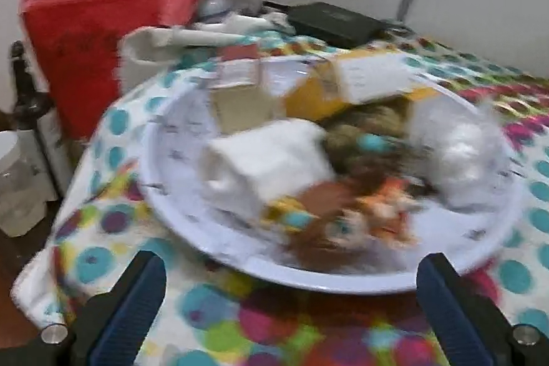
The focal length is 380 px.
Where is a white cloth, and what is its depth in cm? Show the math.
Pixel: (256, 166)
Edges: (205, 189), (324, 154)
Apparent size = sqrt((324 - 205)**2 + (189 - 154)**2) = 124 px
Physical size ~ 6.7 cm
Distance from the camera = focal length * physical size / apparent size = 380 * 6.7 / 124 = 20.5 cm
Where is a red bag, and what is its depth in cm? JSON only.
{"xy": [76, 20], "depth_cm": 35.0}
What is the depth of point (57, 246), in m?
0.190
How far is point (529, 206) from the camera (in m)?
0.229
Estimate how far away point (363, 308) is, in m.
0.168
